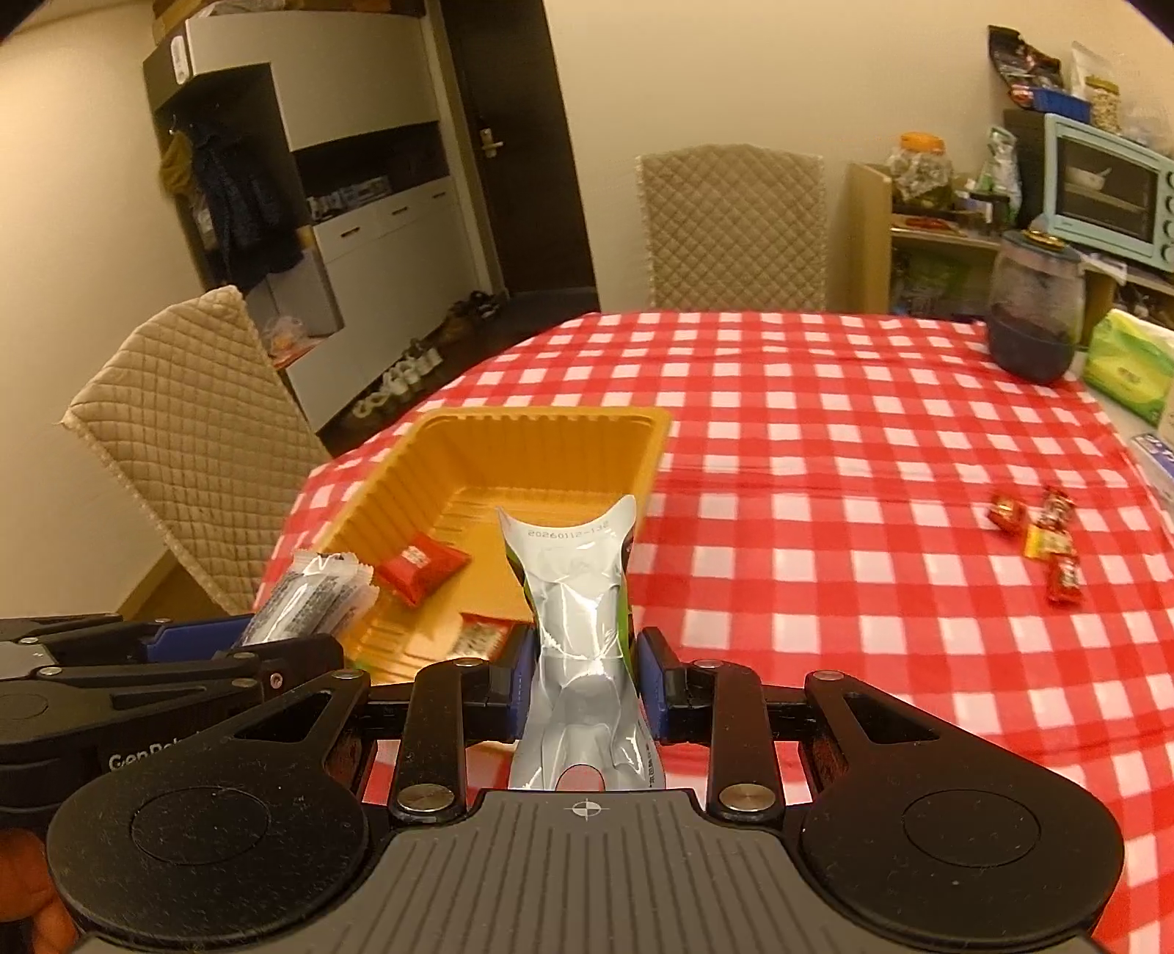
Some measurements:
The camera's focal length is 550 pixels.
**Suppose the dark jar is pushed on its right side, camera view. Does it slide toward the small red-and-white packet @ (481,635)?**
yes

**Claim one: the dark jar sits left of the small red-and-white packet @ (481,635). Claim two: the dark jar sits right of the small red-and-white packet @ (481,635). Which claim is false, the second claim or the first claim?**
the first claim

